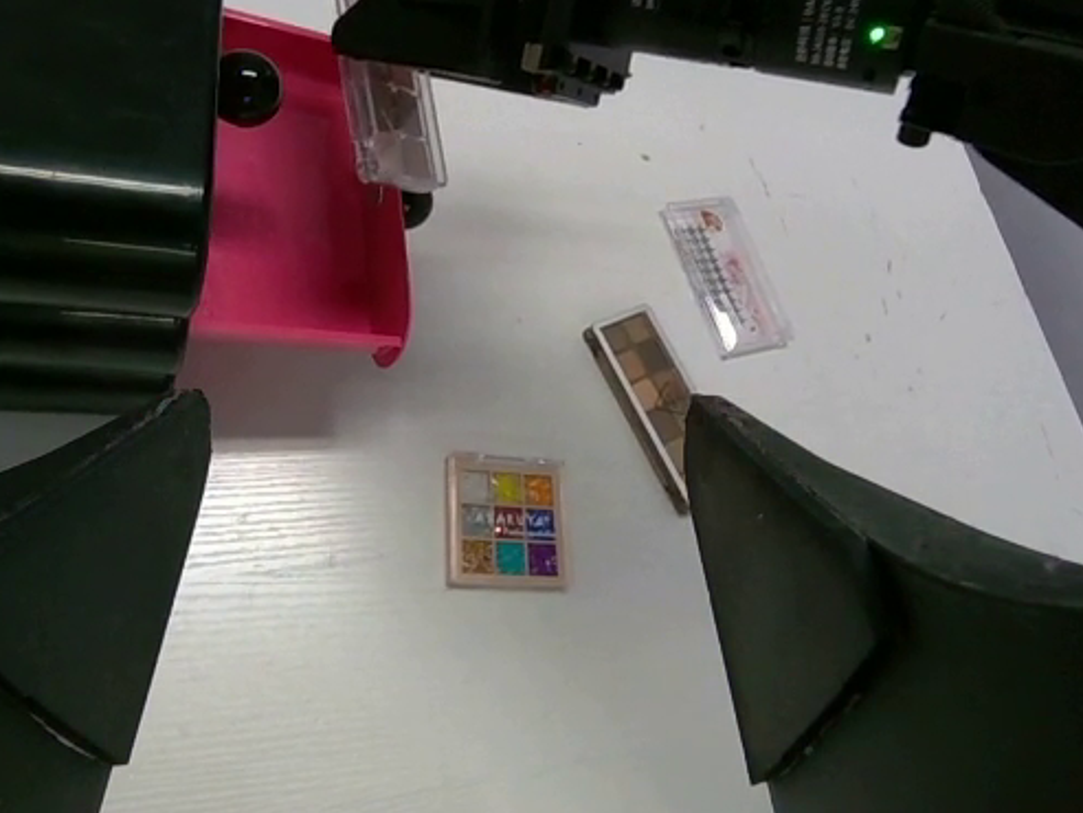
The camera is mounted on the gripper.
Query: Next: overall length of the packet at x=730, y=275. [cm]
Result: Approx. 11.9 cm.
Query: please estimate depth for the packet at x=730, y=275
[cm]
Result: Approx. 62.7 cm.
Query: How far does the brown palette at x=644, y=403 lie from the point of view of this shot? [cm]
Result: Approx. 54.3 cm.
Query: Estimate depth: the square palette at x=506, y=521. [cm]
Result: Approx. 47.4 cm.
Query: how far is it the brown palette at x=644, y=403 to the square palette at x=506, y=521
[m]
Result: Approx. 0.127 m.
